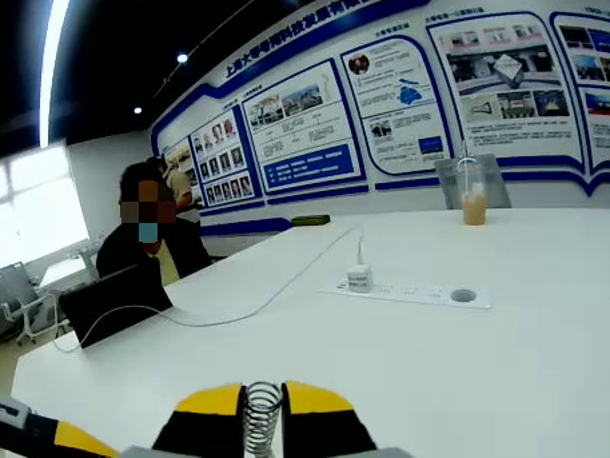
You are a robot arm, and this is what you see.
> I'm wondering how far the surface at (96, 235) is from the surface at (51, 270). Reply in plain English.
Straight-line distance, the surface at (51, 270) to the surface at (96, 235): 175 cm.
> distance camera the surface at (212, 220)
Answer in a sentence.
The camera is separated from the surface at (212, 220) by 385 cm.
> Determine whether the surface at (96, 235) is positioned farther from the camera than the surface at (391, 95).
yes
